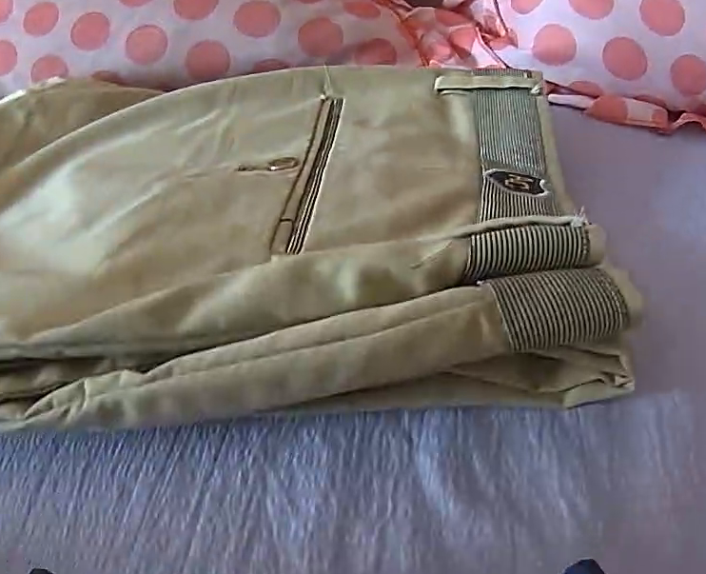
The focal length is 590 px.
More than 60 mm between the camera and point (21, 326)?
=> yes
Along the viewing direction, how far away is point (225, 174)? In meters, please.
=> 0.225 m
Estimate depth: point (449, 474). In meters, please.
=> 0.136 m
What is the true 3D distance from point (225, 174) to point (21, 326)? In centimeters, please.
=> 10.7 cm
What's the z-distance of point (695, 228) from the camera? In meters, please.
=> 0.227 m
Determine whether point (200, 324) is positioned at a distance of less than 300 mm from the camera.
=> yes
